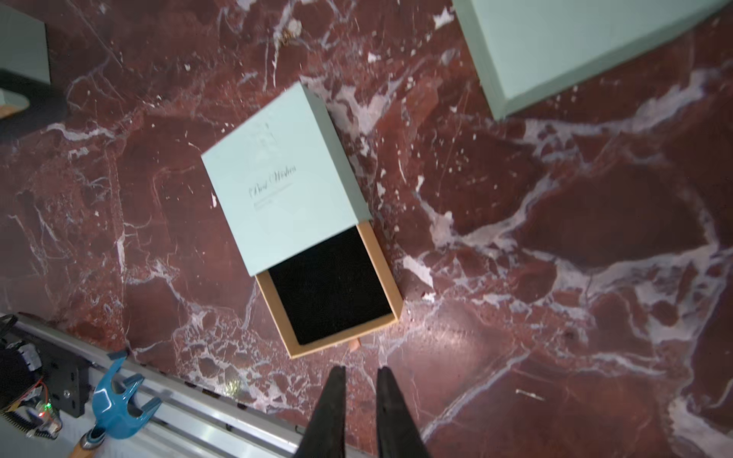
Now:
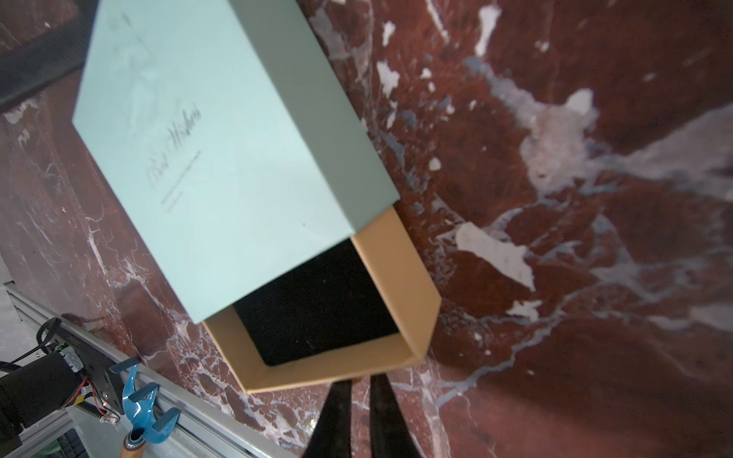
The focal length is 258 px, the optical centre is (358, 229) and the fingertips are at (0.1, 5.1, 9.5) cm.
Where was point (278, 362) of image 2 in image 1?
[309, 340]
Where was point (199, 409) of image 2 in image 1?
[187, 395]
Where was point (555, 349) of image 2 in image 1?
[440, 315]
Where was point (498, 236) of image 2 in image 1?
[420, 263]
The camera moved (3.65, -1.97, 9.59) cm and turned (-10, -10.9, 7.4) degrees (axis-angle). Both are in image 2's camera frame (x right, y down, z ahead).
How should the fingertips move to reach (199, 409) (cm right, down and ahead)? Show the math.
In image 1: (187, 395)
Lens distortion: small
Without the rotation = (187, 395) rotated by (10, 10.9, -7.4) degrees = (277, 340)
Disparity in x = 277 - 199 = 78 px
Pixels from centre = 277 - 358 = -81 px
Depth = (focal length * move right - pixels from centre * move ahead) / disparity = (258 * 3.65 - (-81) * 9.59) / 78 = (941.7 - (-776.79)) / 78 = 1718.49 / 78 = 22.0 cm
Right of the camera: about -13.5 cm
Down from the camera: about 14.3 cm
From the fingertips = (right, down, depth) - fingertips = (-13.5, 14.3, 22.0) - (0.1, 5.1, 9.5) = (-13.6, 9.2, 12.5) cm
Between the fingers? no
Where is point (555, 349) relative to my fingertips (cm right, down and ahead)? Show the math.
In image 1: (440, 315)
Lens distortion: small
Without the rotation = (440, 315) rotated by (10, 10.9, -7.4) degrees = (502, 258)
Disparity in y = 258 - 349 = -91 px
Pixels from centre = 258 - 229 = 29 px
Depth = (focal length * move down - pixels from centre * move ahead) / disparity = (258 * (-1.97) - 29 * 9.59) / (-91) = (-508.26 - 278.11) / (-91) = -786.37 / (-91) = 8.6 cm
Right of the camera: about 6.6 cm
Down from the camera: about 3.7 cm
From the fingertips = (right, down, depth) - fingertips = (6.6, 3.7, 8.6) - (0.1, 5.1, 9.5) = (6.5, -1.4, -0.9) cm
Between the fingers? no
